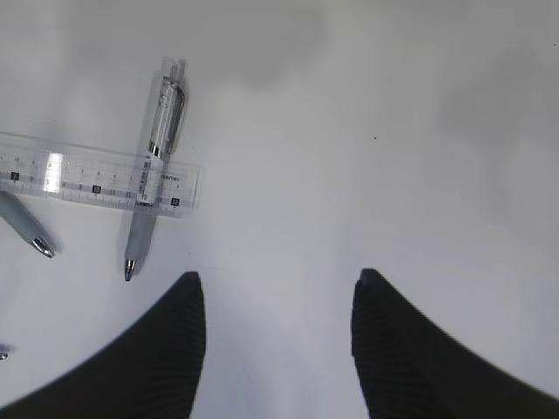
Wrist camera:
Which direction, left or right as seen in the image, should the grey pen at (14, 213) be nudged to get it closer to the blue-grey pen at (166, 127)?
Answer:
right
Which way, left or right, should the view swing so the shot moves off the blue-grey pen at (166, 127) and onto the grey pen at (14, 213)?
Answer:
left
